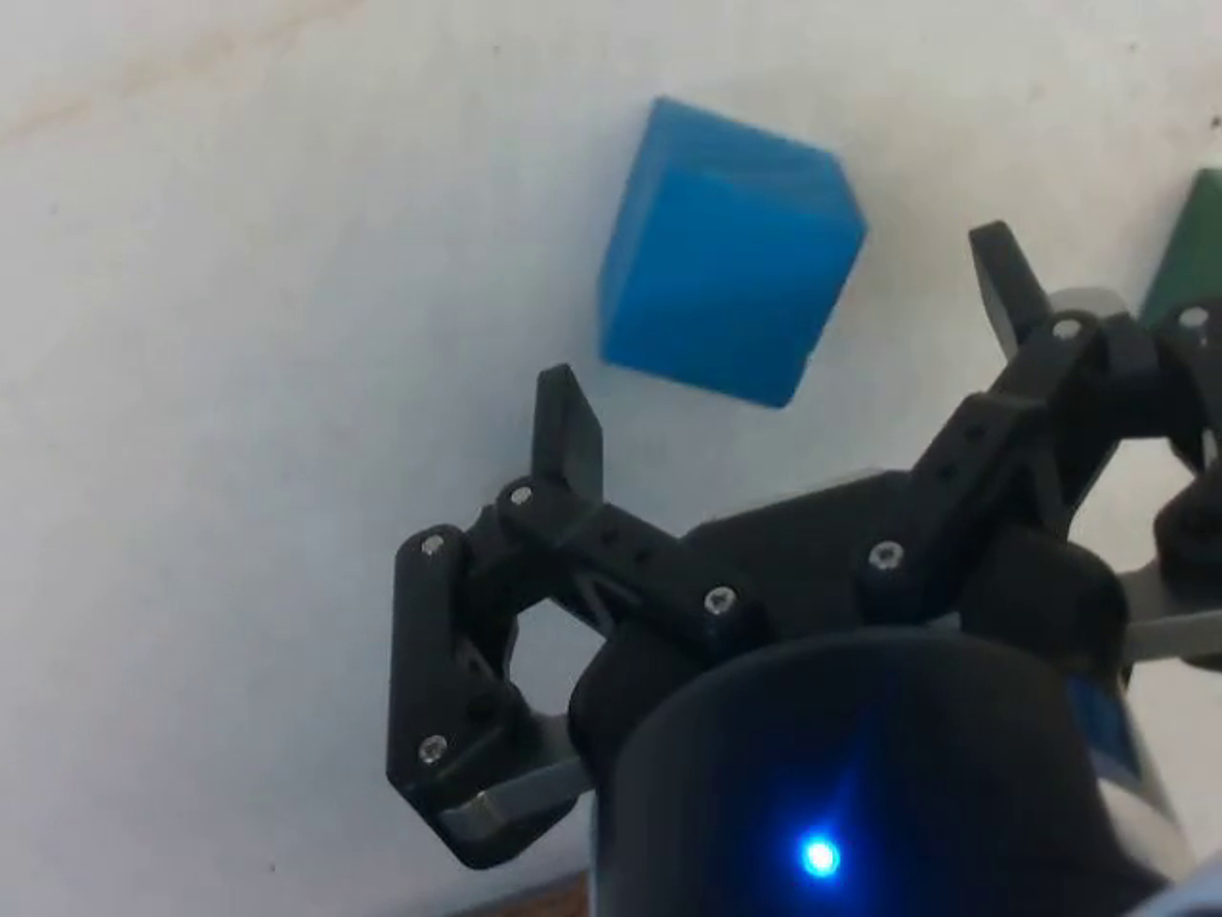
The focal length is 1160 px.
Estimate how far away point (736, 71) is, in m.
0.288
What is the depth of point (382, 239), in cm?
31.1
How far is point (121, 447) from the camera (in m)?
0.348
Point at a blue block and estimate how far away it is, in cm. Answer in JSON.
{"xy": [739, 230], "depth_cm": 25.5}
